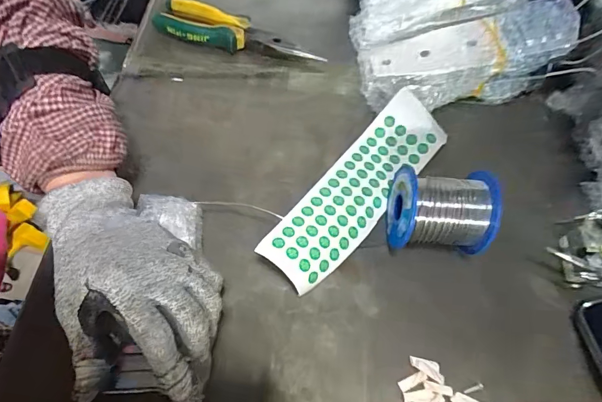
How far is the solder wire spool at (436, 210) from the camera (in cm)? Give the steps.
Edges: (385, 210), (502, 210)
True size ≈ 9.1 cm
Size in the image = 502 − 385 = 117 px
Focal length ≈ 380 px
Distance from the camera = focal length × true size ÷ size in the image = 380 × 9.1 ÷ 117 = 29.6 cm
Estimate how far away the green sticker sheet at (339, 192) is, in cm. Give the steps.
Edges: (430, 112), (283, 272)
True size ≈ 18.4 cm
Size in the image = √((430 − 283)² + (272 − 112)²) = 217 px
Distance from the camera = focal length × true size ÷ size in the image = 380 × 18.4 ÷ 217 = 32.2 cm
